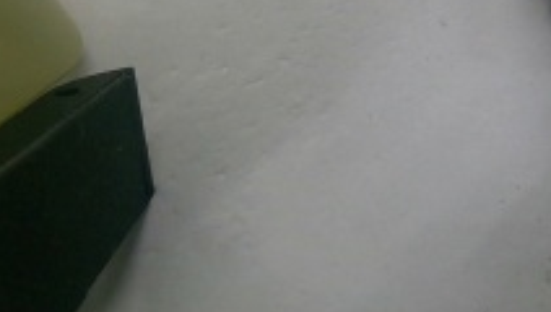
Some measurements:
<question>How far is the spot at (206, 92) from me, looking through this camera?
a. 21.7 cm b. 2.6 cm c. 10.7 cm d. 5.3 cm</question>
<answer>c.</answer>
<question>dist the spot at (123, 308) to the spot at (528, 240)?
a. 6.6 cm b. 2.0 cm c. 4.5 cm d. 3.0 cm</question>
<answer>a.</answer>
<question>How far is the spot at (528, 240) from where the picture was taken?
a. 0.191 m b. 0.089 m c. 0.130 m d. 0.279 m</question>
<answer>b.</answer>
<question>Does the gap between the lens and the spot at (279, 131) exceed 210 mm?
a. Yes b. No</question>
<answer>b.</answer>
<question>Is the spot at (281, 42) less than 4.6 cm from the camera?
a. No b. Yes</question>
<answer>a.</answer>
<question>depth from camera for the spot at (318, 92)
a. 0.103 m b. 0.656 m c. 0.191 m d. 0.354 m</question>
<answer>a.</answer>
